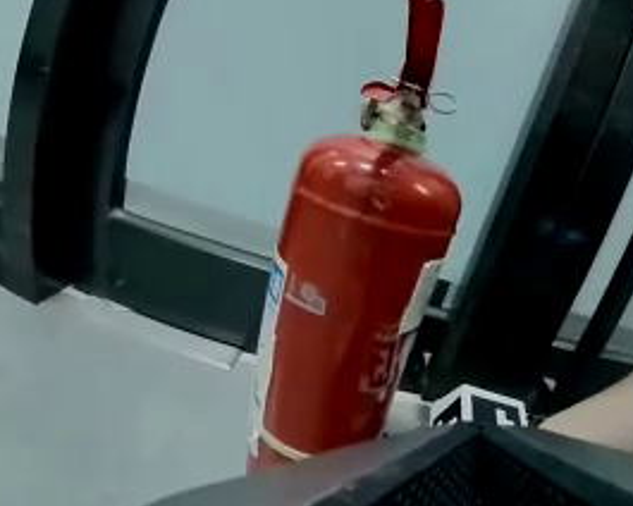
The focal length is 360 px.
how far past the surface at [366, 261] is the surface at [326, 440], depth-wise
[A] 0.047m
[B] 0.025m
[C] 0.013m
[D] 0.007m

A

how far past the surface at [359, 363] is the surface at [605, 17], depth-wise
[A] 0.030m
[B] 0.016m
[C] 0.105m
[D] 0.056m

C

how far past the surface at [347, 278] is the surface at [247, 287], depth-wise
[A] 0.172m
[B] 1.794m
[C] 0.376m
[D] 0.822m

C

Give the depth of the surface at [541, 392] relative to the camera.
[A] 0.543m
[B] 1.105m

A

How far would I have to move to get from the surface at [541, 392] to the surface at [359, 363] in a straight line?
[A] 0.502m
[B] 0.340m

A

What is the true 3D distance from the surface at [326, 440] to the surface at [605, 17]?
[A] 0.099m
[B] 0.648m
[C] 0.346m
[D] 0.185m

B

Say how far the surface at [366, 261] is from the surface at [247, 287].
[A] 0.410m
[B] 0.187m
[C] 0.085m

A

